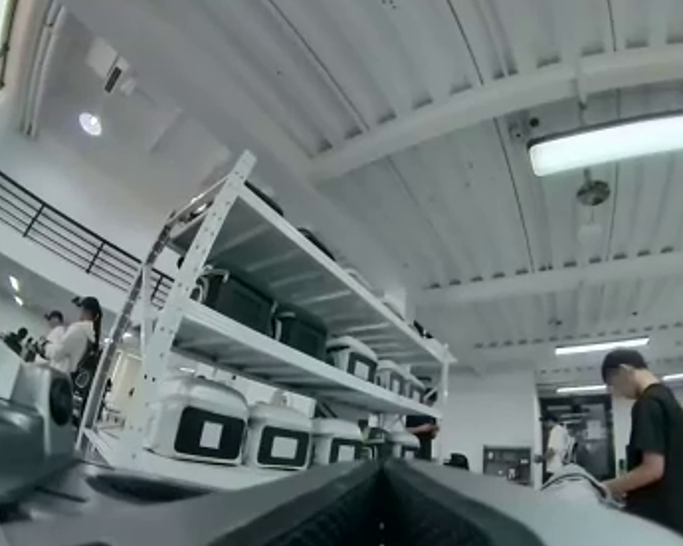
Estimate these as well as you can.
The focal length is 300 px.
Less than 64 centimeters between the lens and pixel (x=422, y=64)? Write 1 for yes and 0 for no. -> 0
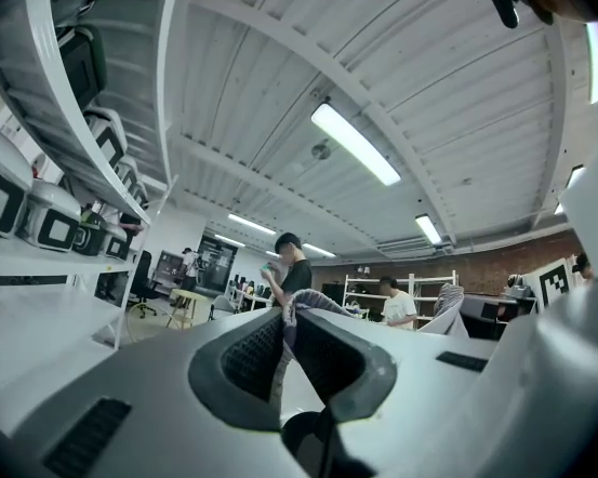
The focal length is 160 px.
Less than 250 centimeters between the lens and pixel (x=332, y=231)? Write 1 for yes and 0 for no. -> 0
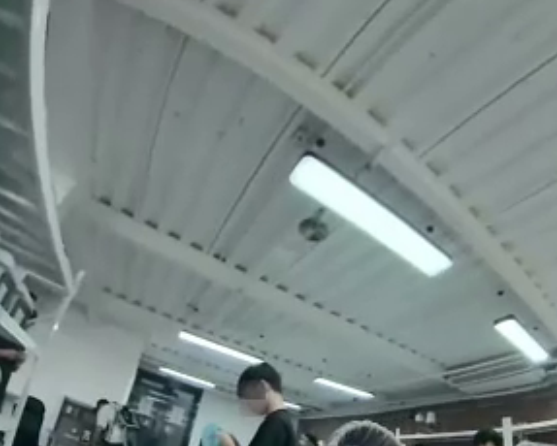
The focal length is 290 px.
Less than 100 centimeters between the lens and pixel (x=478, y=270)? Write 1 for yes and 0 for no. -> 0
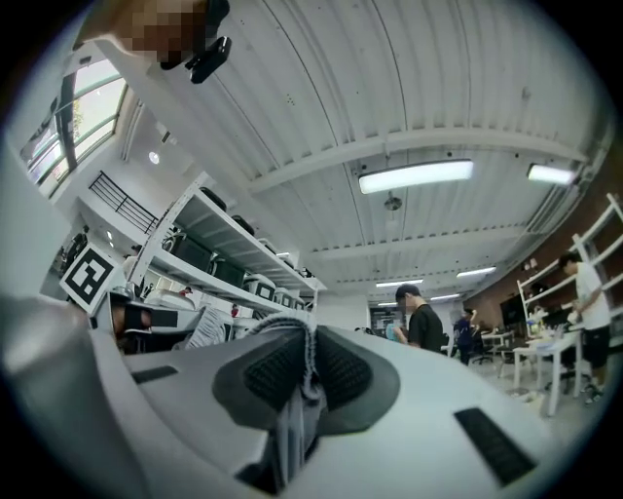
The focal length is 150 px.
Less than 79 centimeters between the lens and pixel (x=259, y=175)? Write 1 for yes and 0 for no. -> 0
